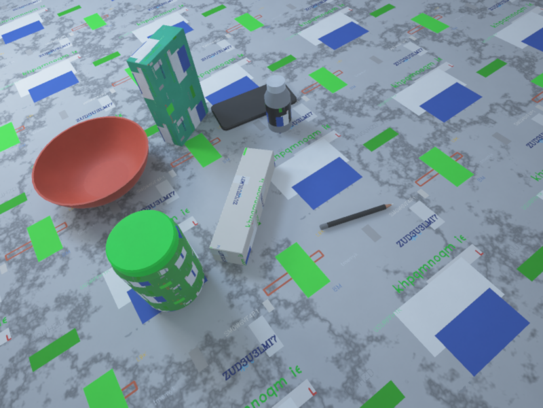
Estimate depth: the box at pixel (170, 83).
Approximately 22.6 in
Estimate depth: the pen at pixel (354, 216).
Approximately 21.0 in
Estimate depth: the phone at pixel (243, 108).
Approximately 27.0 in
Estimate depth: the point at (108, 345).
Approximately 18.5 in
